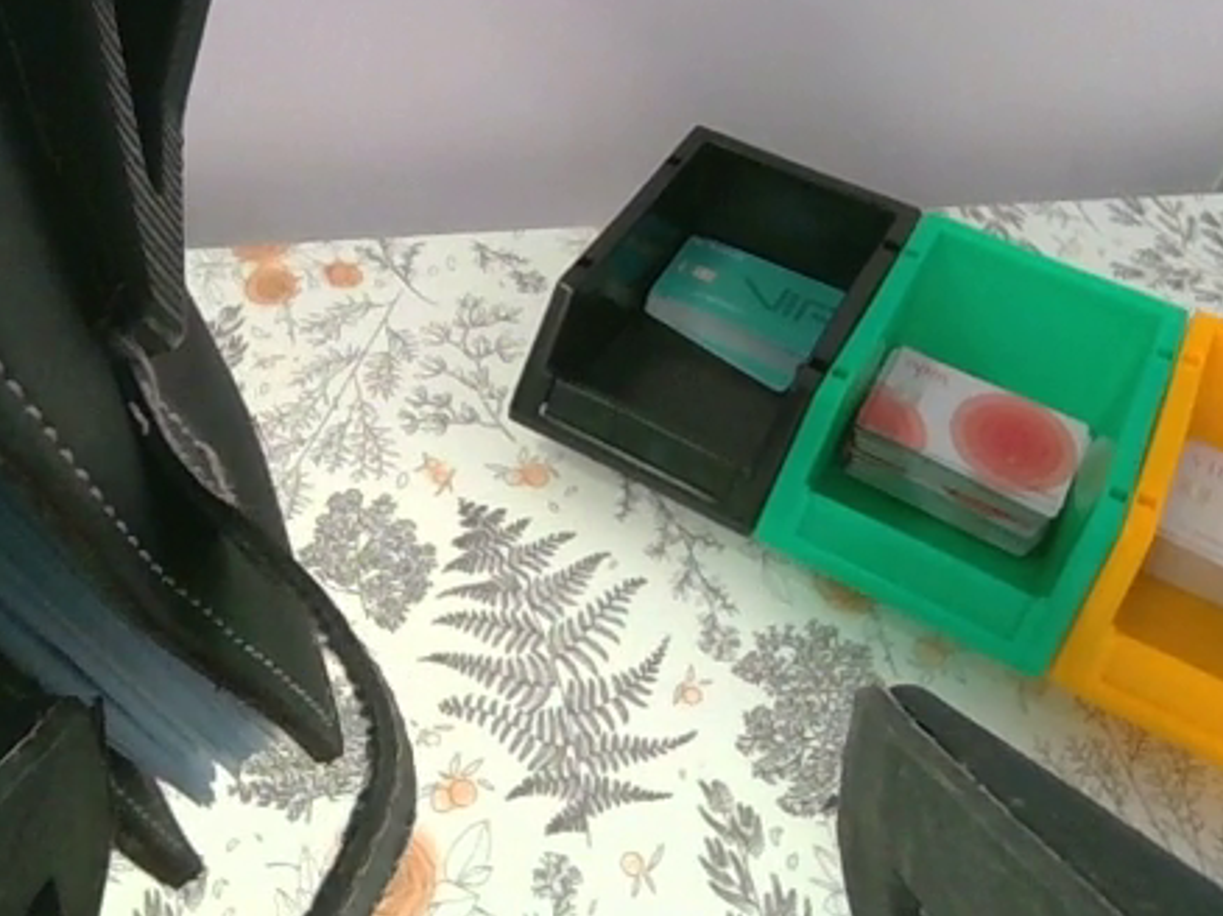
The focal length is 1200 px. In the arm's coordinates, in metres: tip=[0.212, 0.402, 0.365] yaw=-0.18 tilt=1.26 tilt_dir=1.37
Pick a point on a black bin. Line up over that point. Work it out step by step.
Black bin: pixel (601, 403)
Going straight down, the gripper lands: below the picture
Offset right in the picture ~ 0.060 m
Offset up in the picture ~ 0.318 m
Picture right, in the arm's axes = (cos(yaw), sin(yaw)) = (cos(-0.18), sin(-0.18)) = (0.984, -0.179)
Picture up, in the arm's axes = (-sin(yaw), cos(yaw)) = (0.179, 0.984)
Move = offset right * picture right + offset up * picture up = 0.060 * (0.984, -0.179) + 0.318 * (0.179, 0.984) = (0.116, 0.302) m
New position = tip + move = (0.212, 0.402) + (0.116, 0.302) = (0.328, 0.704) m
Distance to move = sqrt(0.116**2 + 0.302**2) = 0.324 m
Lined up already (within 0.02 m)? 0.324 >= 0.02, so no
